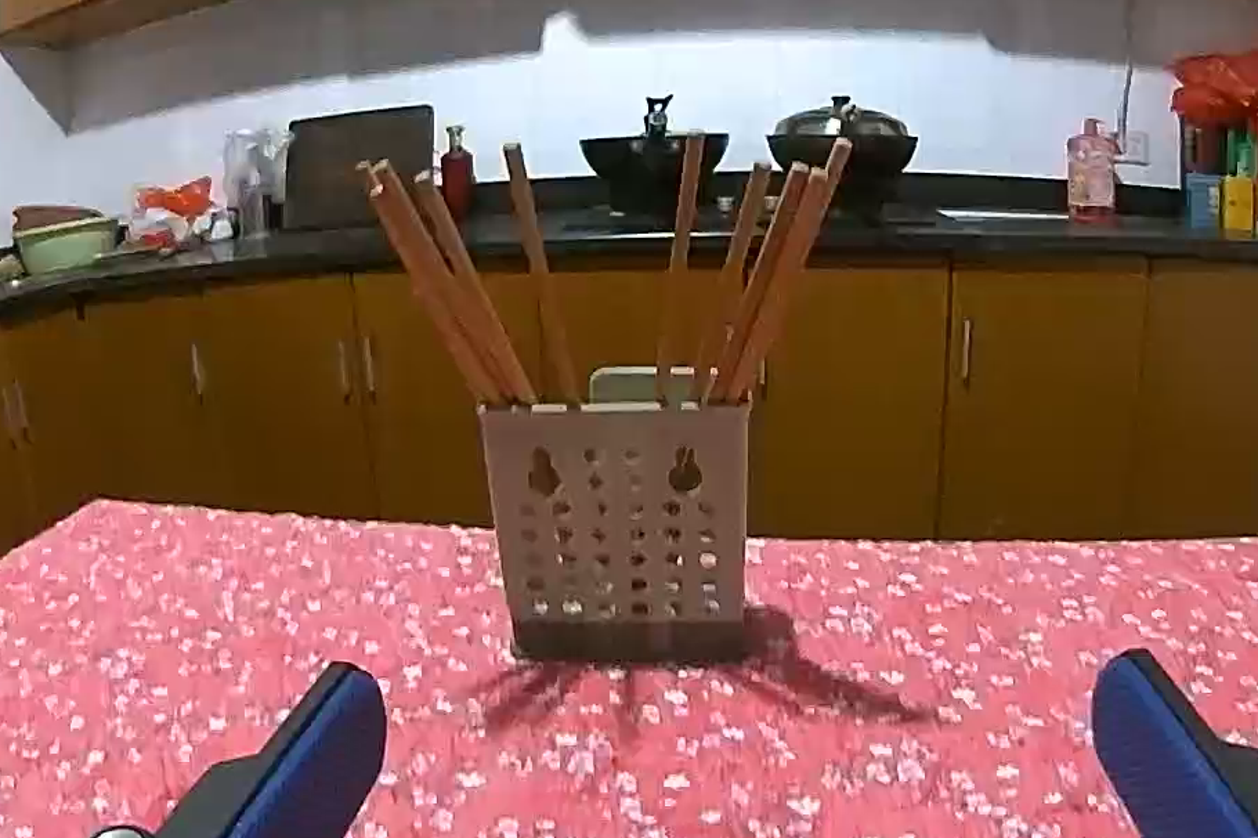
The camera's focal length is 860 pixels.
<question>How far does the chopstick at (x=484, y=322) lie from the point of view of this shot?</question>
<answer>About 14 inches</answer>
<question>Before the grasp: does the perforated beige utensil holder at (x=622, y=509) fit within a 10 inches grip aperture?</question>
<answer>Yes</answer>
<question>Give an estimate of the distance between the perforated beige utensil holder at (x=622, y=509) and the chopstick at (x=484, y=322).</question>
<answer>About 4 inches</answer>
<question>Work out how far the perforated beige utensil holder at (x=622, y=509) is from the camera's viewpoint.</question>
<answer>About 16 inches</answer>
